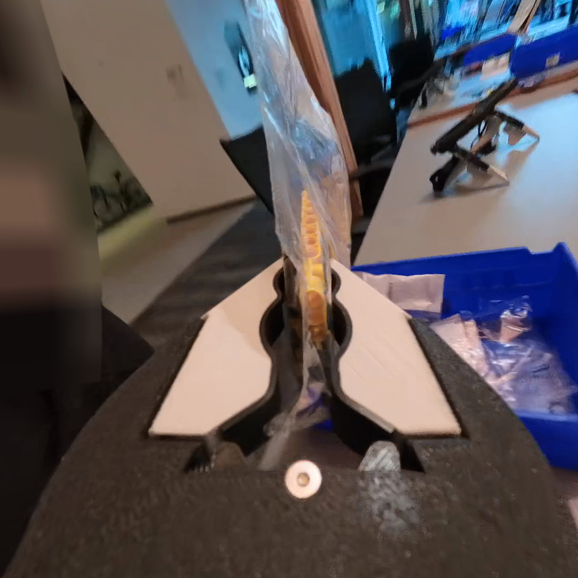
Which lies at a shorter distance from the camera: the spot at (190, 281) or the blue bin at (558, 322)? blue bin at (558, 322)
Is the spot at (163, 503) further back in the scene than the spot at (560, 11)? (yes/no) no
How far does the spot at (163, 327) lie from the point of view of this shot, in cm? 234.7
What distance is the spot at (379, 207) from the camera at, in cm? 86.3
